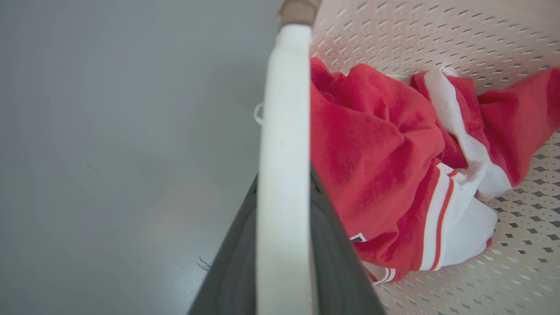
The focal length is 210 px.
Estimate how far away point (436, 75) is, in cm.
15.9
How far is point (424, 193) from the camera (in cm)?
13.8
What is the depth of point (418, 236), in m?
0.140
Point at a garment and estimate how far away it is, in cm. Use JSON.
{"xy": [418, 224], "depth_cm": 13.8}
